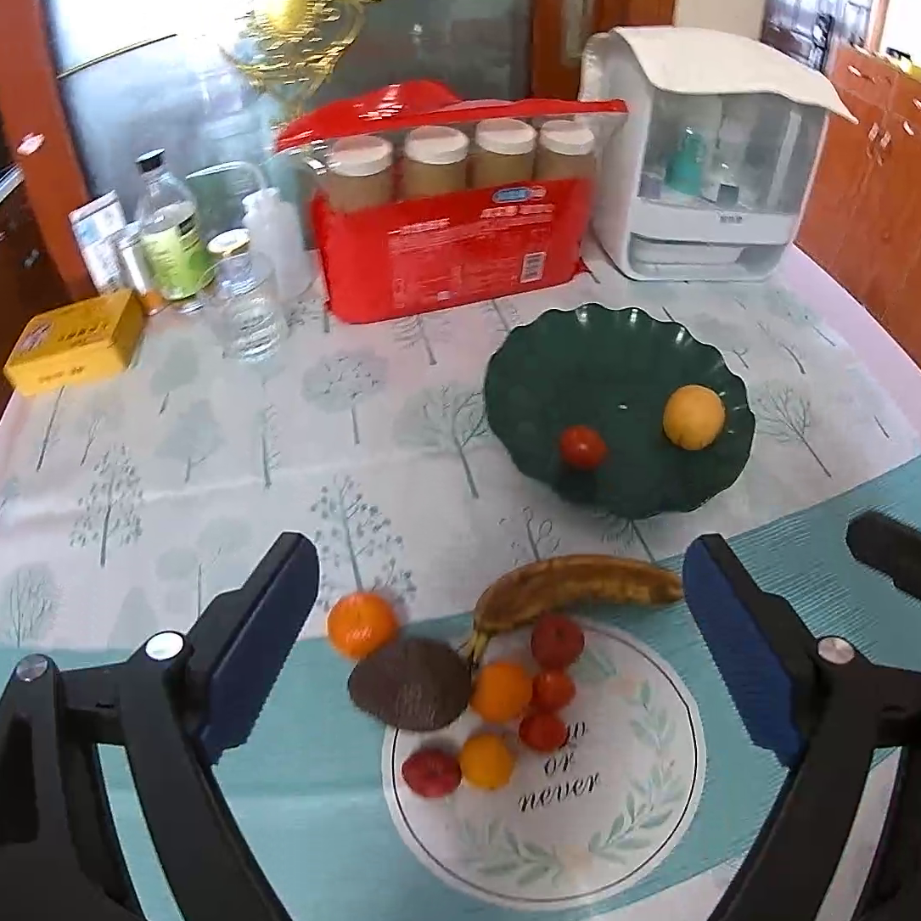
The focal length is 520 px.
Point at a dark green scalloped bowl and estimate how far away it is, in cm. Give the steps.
Position in the image: (541, 370)
Endpoints: (487, 365), (749, 455)
Apparent size = √((749 - 487)² + (455 - 365)²) = 277 px
True size ≈ 24.2 cm
Depth = focal length × true size / apparent size = 520 × 24.2 / 277 = 45.4 cm
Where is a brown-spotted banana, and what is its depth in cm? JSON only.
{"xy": [575, 586], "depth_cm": 32.0}
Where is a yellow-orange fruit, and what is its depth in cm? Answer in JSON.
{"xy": [693, 417], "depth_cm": 40.4}
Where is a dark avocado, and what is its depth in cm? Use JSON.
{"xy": [409, 684], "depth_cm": 25.2}
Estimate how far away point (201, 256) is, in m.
0.525
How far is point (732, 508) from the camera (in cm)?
39.4
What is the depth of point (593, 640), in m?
0.324
